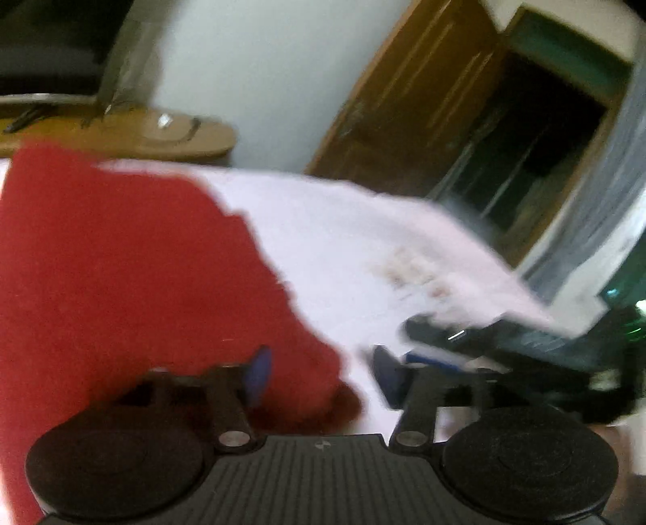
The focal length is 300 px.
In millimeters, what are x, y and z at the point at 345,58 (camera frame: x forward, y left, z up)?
(1033, -93, 937)

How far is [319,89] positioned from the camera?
1105mm

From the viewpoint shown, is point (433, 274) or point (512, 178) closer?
point (433, 274)

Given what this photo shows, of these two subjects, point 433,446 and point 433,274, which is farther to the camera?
point 433,274

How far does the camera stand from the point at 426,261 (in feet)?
1.768

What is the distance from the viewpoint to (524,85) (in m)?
2.127

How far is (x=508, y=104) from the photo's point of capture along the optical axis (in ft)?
7.778

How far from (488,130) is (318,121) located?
242.0 centimetres

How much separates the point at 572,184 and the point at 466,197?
185.2 centimetres

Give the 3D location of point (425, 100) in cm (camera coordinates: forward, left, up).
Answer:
(128.5, -51.8, 91.2)

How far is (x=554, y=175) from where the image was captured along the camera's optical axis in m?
2.284

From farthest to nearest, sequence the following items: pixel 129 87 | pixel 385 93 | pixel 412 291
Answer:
pixel 385 93 > pixel 129 87 > pixel 412 291

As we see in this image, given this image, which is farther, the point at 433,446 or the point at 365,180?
the point at 365,180

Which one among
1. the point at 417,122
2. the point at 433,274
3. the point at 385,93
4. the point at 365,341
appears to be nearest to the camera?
the point at 365,341

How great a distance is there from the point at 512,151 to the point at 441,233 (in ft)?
9.045

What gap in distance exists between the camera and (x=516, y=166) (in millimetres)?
2567

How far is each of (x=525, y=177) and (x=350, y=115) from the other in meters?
2.474

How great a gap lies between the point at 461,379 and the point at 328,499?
65 mm

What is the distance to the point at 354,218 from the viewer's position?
0.519 metres

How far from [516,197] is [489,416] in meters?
3.422

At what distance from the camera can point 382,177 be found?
155.7 cm

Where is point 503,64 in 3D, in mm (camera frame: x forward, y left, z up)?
(1320, -1160, 1389)

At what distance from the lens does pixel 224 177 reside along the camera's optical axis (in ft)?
1.301
